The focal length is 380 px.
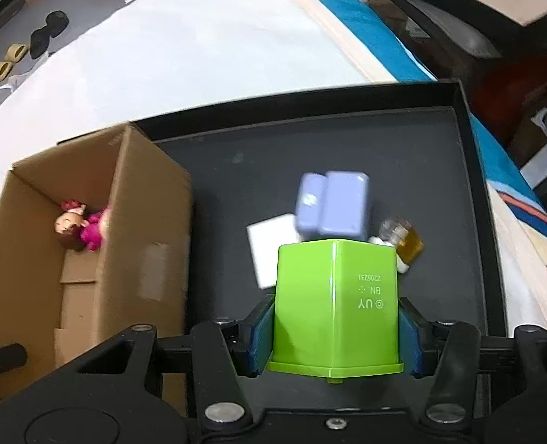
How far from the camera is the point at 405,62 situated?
0.959 ft

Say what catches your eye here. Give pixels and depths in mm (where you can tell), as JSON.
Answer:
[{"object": "tray", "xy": [467, 193], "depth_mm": 232}, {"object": "box", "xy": [143, 244], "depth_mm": 207}, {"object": "white charger", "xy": [267, 244], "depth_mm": 240}, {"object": "green cup", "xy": [337, 310], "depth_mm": 110}, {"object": "small amber bottle", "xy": [402, 241]}, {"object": "lilac block", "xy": [333, 209], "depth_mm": 215}]

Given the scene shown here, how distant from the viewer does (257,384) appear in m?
0.227

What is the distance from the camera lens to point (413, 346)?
0.095 meters

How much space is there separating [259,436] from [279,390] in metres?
0.183

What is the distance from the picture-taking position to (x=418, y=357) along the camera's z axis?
0.090 m

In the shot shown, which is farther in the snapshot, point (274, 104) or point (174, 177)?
point (274, 104)

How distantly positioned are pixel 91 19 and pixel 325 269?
1.713m

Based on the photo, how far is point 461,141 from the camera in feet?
0.803

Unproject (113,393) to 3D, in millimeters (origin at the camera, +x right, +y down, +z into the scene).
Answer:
(-31, 32, 61)

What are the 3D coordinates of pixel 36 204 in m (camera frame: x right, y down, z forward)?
(-0.200, -0.013, 0.270)

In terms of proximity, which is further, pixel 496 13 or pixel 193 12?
pixel 193 12

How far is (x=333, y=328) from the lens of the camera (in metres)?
0.108

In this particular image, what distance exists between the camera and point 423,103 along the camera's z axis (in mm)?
259

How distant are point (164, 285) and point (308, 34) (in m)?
0.263

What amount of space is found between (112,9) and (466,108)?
1.582m

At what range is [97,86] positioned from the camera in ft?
1.324

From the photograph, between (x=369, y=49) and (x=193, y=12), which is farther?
(x=193, y=12)
